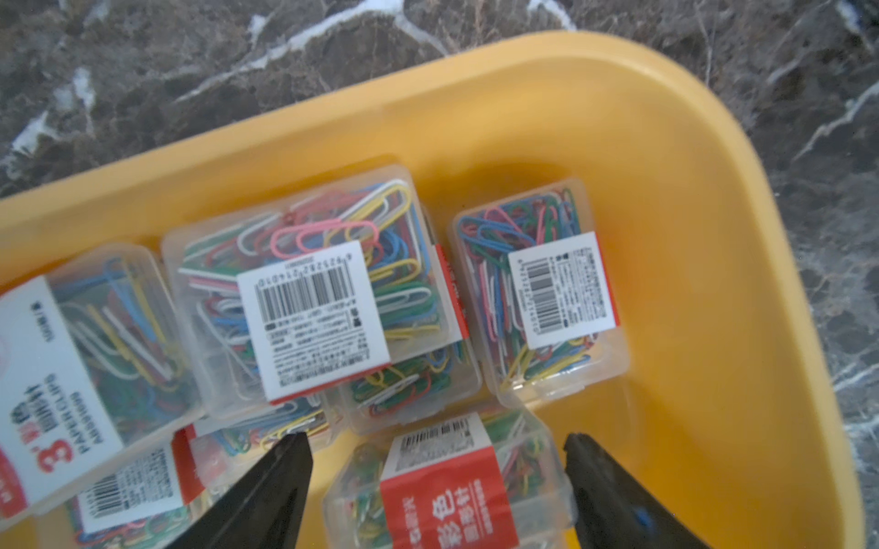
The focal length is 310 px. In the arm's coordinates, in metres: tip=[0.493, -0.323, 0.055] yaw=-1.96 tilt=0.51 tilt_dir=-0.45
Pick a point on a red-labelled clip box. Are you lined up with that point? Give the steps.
Red-labelled clip box: pixel (452, 489)
Spot straight below the gripper: (435, 448)
Gap right in the image ≈ 0.003 m
Gap up in the image ≈ 0.004 m
Image right, in the arm's axes = (cos(yaw), sin(yaw)) = (cos(-1.96), sin(-1.96)) = (-0.379, -0.925)
Image up, in the arm's axes = (-sin(yaw), cos(yaw)) = (0.925, -0.379)
Move = gap right × image right + gap up × image up = 0.003 × (-0.379, -0.925) + 0.004 × (0.925, -0.379) = (0.003, -0.004) m
New position = tip + move = (0.493, -0.323) + (0.003, -0.004) = (0.496, -0.327) m
Length of the move = √(0.003² + (-0.004)²) = 0.005 m
Lined up (within 0.02 m)? 0.005 < 0.02, so yes
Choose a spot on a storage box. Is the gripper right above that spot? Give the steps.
Storage box: pixel (713, 285)
Spot straight below the gripper: (435, 448)
Gap right in the image ≈ 0.077 m
Gap up in the image ≈ 0.047 m
Image right, in the arm's axes = (cos(yaw), sin(yaw)) = (cos(-1.96), sin(-1.96)) = (-0.379, -0.925)
Image up, in the arm's axes = (-sin(yaw), cos(yaw)) = (0.925, -0.379)
Move = gap right × image right + gap up × image up = 0.077 × (-0.379, -0.925) + 0.047 × (0.925, -0.379) = (0.014, -0.089) m
New position = tip + move = (0.493, -0.323) + (0.014, -0.089) = (0.507, -0.412) m
Length of the move = √(0.014² + (-0.089)²) = 0.090 m
Lined up (within 0.02 m)? 0.090 ≥ 0.02, so no
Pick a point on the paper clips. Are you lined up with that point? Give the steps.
Paper clips: pixel (323, 304)
Spot straight below the gripper: (435, 448)
Gap right in the image ≈ -0.029 m
Gap up in the image ≈ 0.043 m
Image right, in the arm's axes = (cos(yaw), sin(yaw)) = (cos(-1.96), sin(-1.96)) = (-0.379, -0.925)
Image up, in the arm's axes = (-sin(yaw), cos(yaw)) = (0.925, -0.379)
Move = gap right × image right + gap up × image up = -0.029 × (-0.379, -0.925) + 0.043 × (0.925, -0.379) = (0.051, 0.011) m
New position = tip + move = (0.493, -0.323) + (0.051, 0.011) = (0.544, -0.312) m
Length of the move = √(0.051² + 0.011²) = 0.052 m
Lined up (within 0.02 m)? 0.052 ≥ 0.02, so no
